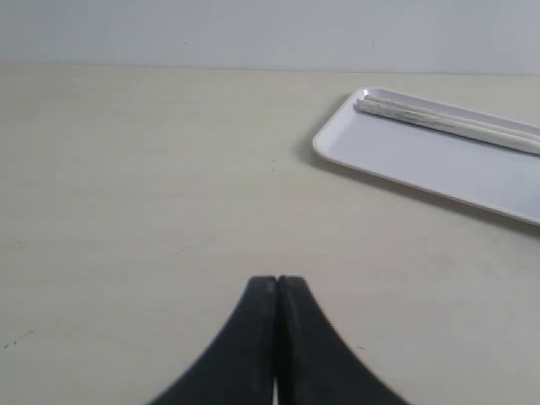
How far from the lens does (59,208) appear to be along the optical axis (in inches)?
16.02

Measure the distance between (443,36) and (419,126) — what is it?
0.182 meters

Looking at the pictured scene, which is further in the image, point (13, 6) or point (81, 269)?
point (13, 6)

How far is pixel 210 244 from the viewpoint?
1.258 feet

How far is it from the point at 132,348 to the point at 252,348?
0.247 m

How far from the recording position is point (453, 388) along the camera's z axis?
0.298 meters

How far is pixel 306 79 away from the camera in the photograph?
64.6 cm

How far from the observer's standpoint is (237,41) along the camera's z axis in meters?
0.633

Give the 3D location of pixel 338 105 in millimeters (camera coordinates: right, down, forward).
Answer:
(84, -119, 590)

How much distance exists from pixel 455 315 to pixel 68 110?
43.8 cm

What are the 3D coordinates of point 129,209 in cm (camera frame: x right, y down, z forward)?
(-11.8, 0.6, 41.1)

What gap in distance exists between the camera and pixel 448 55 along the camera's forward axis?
67.7 cm

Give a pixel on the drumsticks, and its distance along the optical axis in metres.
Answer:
(461, 126), 0.544 metres

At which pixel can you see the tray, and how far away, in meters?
(437, 159), 0.502 meters

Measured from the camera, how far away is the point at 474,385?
0.987 ft

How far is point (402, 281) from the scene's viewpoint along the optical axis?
364mm

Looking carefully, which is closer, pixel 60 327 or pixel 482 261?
pixel 60 327

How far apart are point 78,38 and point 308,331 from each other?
0.621 m

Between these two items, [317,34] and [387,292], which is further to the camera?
[317,34]
